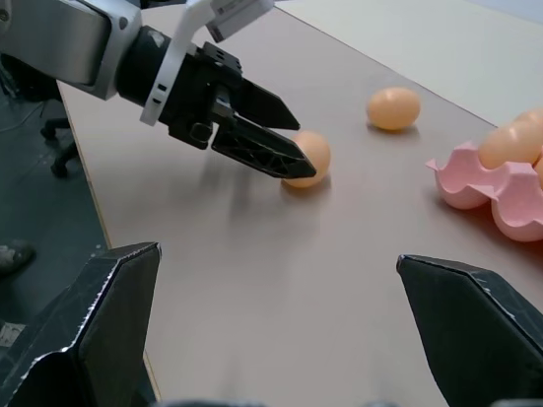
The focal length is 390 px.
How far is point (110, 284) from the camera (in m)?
0.07
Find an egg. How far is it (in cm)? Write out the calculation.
Location: (393, 107)
Edge pixels: (367, 109), (420, 109)
Span in pixels = 420 − 367 = 53 px
Real span ≈ 4.8 cm
Depth = focal length × real span ÷ span in pixels = 390 × 4.8 ÷ 53 = 35.3 cm
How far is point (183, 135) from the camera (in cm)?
26.2
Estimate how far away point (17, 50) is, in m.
0.22
